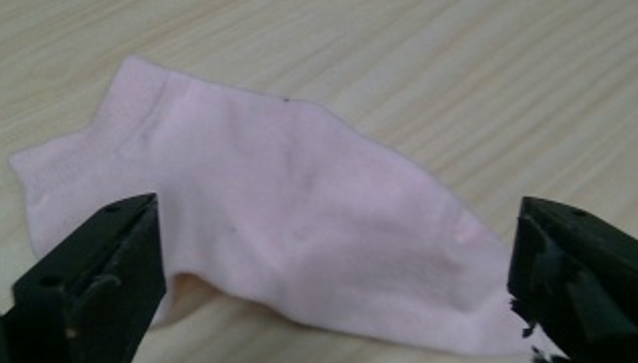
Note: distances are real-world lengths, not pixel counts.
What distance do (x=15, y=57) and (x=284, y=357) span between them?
158 mm

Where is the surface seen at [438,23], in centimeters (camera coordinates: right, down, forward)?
(5.3, -7.0, 20.1)

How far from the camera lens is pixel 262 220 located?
15.9 centimetres

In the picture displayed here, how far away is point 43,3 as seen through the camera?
0.600 ft

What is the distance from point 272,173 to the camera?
0.166 metres

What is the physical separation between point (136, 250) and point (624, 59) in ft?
0.726

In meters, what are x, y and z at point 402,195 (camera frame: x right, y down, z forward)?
(0.031, 0.005, 0.168)

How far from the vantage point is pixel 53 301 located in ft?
0.197

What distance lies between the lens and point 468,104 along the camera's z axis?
7.36 inches

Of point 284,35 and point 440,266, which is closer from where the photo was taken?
point 440,266

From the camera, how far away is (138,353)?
0.138 metres

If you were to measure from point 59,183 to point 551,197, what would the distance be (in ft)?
0.612

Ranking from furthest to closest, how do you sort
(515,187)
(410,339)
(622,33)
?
(622,33) > (515,187) > (410,339)

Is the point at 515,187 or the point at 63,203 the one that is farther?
the point at 515,187

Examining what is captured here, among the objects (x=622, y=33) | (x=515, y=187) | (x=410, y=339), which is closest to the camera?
(x=410, y=339)

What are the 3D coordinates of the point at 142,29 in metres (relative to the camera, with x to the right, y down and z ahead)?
(-0.074, -0.064, 0.184)

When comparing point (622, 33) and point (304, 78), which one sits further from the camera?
point (622, 33)

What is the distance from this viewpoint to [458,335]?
152 mm

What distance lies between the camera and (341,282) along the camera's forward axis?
0.154 m

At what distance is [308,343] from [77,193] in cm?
9.8

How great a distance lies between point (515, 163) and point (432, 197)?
0.128 ft

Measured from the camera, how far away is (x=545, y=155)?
18.2 centimetres

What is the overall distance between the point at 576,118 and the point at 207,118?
0.153 m
